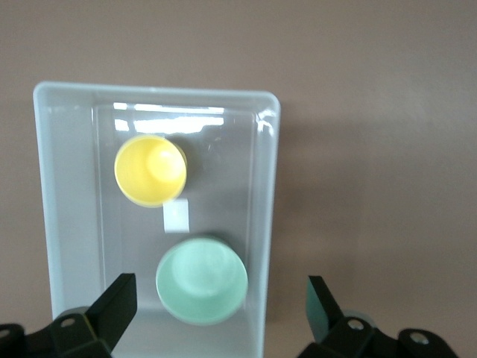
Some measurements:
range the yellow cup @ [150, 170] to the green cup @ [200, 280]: 17.9 cm.
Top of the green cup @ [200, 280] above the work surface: 4.3 cm.
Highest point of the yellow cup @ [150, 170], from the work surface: 7.9 cm.
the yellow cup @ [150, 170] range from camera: 39.7 cm.
